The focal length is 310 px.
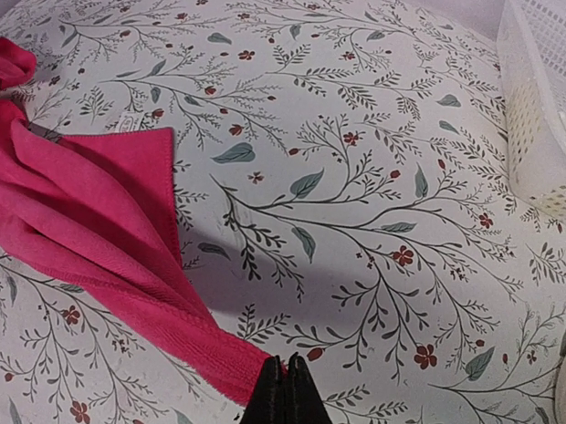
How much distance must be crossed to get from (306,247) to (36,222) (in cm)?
21.2

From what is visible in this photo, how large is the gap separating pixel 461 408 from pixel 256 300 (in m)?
0.173

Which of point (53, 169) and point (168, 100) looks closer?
point (53, 169)

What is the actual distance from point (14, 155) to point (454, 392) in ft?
1.425

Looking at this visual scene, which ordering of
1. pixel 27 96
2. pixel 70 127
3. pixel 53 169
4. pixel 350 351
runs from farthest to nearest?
pixel 27 96
pixel 70 127
pixel 53 169
pixel 350 351

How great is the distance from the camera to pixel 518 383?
0.174m

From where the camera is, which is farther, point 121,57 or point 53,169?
point 121,57

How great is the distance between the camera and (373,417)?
0.557 ft

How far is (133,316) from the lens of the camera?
0.172 m

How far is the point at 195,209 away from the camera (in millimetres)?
222

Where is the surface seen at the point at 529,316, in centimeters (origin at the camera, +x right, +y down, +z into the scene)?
(20.8, 8.9, 19.5)

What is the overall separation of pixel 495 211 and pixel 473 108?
121 mm

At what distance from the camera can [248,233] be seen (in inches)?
8.55

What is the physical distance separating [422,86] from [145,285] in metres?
0.310

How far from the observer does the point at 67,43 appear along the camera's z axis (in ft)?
1.014

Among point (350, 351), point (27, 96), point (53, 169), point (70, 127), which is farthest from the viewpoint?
point (27, 96)

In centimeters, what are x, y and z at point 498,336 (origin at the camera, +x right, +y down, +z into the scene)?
(16.9, 9.8, 19.0)

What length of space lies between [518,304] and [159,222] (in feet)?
0.969

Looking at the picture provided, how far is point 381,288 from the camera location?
0.205 m

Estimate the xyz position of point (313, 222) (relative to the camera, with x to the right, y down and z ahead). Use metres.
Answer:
(0.022, 0.007, 0.222)

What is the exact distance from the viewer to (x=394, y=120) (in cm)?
26.3

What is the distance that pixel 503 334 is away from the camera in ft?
0.625
